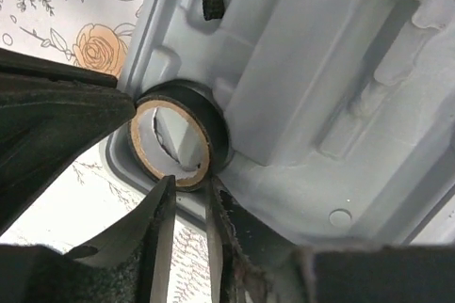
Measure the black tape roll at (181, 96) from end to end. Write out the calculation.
Physical size: about 4.1 cm
Opposite edges: (146, 91), (208, 176)
Apparent size = sqrt((208 - 146)^2 + (176 - 91)^2) = 105 px
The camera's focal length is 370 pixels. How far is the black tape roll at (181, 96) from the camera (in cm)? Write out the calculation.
Distance from the camera = focal length * physical size / apparent size = 370 * 4.1 / 105 = 14.4 cm
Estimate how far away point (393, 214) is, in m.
0.137
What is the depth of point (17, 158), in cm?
12.0
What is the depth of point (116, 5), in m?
0.158
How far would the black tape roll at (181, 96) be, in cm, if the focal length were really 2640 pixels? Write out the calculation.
Distance from the camera = focal length * physical size / apparent size = 2640 * 4.1 / 105 = 103.1 cm
